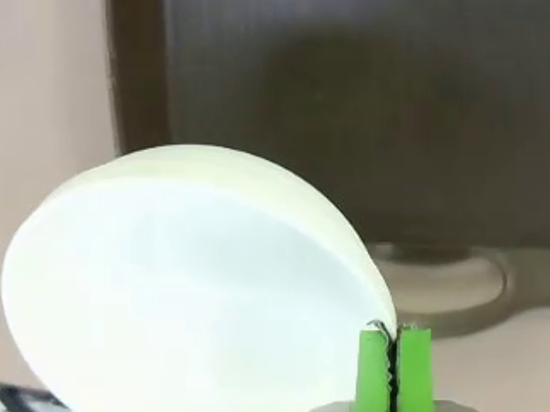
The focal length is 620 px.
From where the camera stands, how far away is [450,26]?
0.252m

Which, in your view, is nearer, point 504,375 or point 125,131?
point 125,131

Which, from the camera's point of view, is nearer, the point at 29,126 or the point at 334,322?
the point at 334,322

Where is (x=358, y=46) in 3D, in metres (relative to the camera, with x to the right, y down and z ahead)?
(0.035, -0.070, 0.263)

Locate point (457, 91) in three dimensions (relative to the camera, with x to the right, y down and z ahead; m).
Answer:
(0.081, -0.052, 0.266)

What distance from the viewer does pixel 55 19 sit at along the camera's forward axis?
278 mm

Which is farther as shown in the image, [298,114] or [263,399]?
[298,114]

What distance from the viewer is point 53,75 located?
0.292 meters

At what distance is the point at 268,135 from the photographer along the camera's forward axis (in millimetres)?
290

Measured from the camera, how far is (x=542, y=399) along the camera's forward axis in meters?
0.358

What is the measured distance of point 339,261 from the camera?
0.145 meters

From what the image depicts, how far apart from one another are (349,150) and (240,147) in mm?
52

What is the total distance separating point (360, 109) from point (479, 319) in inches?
4.68

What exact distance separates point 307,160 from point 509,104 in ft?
0.325

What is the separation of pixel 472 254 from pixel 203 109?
154 millimetres

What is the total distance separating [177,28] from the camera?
0.270 m

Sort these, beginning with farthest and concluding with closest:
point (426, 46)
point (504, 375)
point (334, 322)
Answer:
point (504, 375)
point (426, 46)
point (334, 322)

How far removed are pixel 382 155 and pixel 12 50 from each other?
0.192m

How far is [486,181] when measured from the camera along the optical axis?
0.939ft

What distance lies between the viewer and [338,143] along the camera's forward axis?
0.287 meters

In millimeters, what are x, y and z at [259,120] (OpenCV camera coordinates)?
(-8, -40, 286)

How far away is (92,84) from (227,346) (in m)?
0.172

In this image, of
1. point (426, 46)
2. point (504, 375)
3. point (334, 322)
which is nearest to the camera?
point (334, 322)
